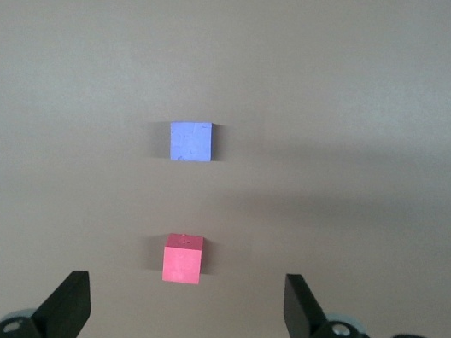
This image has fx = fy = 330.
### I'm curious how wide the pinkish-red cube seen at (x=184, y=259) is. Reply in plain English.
0.063 m, roughly.

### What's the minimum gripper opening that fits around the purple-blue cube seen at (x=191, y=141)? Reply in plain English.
About 0.065 m across.

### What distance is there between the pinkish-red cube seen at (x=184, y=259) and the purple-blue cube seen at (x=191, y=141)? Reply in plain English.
Best guess: 0.190 m.

